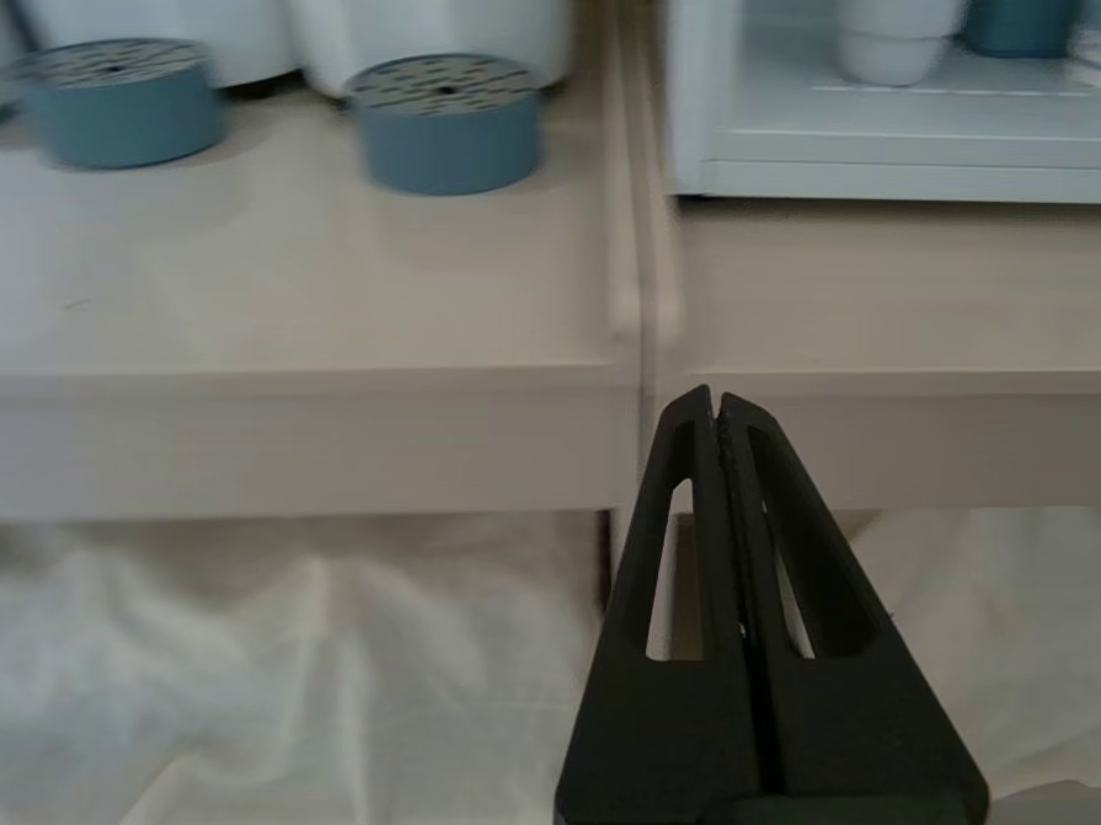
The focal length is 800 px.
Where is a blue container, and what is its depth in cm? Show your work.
Location: (445, 108)
Endpoints: (359, 129), (540, 119)
Size in the image = √((540 − 359)² + (129 − 119)²) = 181 px
True size ≈ 10.7 cm
Depth = focal length × true size / size in the image = 800 × 10.7 / 181 = 47.3 cm
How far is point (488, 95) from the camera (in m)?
0.48
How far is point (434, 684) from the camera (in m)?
0.66
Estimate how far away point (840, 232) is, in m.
0.45
